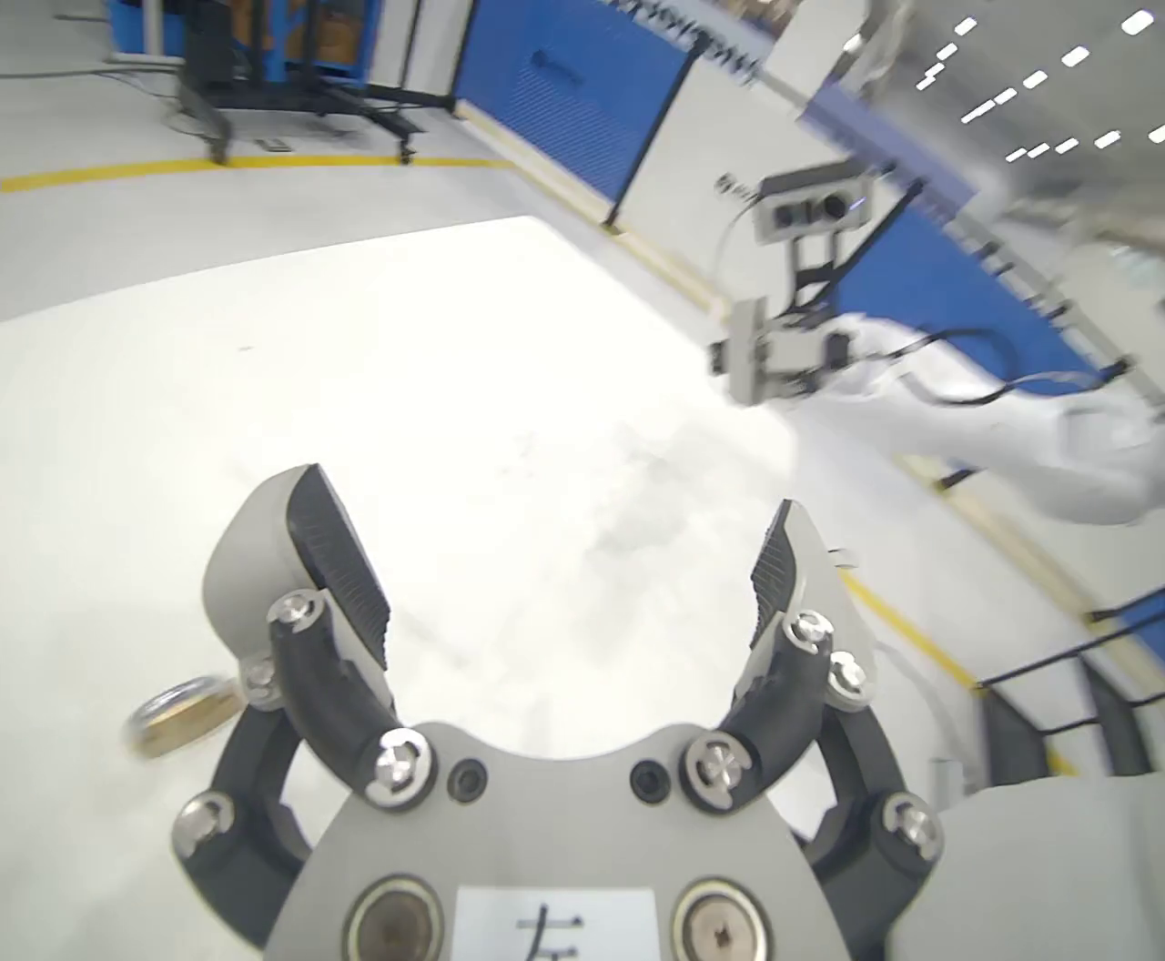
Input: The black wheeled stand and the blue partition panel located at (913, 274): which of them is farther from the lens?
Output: Farther: the blue partition panel
